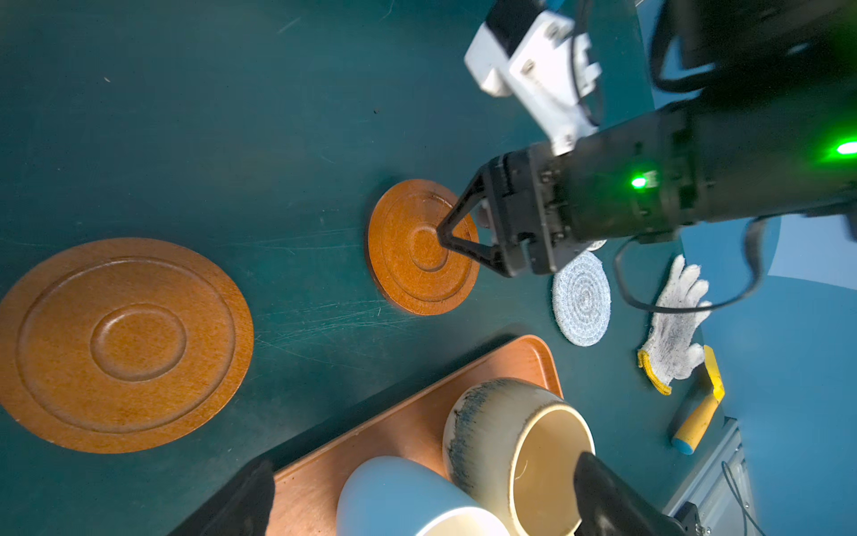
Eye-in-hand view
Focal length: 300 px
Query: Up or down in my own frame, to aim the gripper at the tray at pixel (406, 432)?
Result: Move down.
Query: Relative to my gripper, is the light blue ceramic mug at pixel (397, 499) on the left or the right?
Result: Easy: left.
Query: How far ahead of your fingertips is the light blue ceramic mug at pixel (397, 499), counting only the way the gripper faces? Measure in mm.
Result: 37mm more.
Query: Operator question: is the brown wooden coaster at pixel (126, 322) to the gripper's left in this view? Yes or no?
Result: Yes
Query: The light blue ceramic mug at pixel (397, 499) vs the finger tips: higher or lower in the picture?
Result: In the picture, the light blue ceramic mug at pixel (397, 499) appears lower than the finger tips.
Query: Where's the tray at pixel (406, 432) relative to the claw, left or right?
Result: Left, judging by the image.
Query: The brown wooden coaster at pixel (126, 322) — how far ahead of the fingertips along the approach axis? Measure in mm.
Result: Around 80mm forward.
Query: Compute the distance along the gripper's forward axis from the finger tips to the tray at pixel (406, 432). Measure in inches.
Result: 4.2in from the fingertips.
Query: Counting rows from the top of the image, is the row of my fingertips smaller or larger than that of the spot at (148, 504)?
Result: The row number is smaller for the fingertips.
